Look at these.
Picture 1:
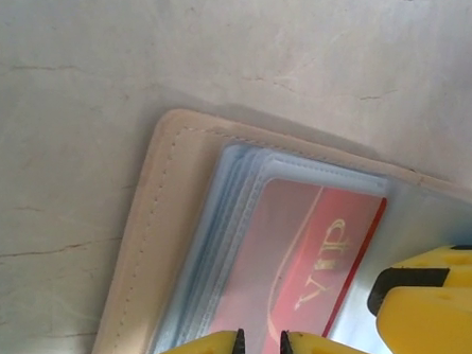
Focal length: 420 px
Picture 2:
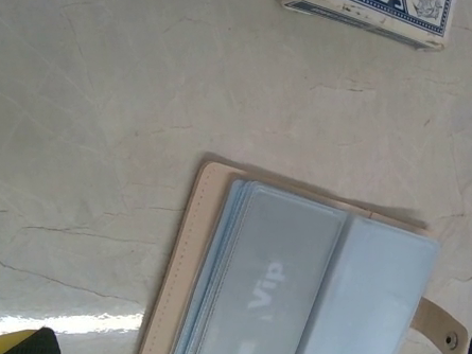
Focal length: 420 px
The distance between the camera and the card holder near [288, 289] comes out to 199 mm.
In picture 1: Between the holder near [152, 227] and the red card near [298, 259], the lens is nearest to the holder.
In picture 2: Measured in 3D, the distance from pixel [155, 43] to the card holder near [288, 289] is 125 mm.
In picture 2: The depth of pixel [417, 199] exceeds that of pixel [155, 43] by 80 mm.
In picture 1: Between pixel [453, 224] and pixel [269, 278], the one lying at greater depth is pixel [453, 224].
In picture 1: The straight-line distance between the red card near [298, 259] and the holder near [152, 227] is 46 mm.
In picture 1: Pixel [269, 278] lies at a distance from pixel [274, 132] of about 39 mm.
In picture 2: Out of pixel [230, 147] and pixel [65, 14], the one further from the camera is pixel [230, 147].
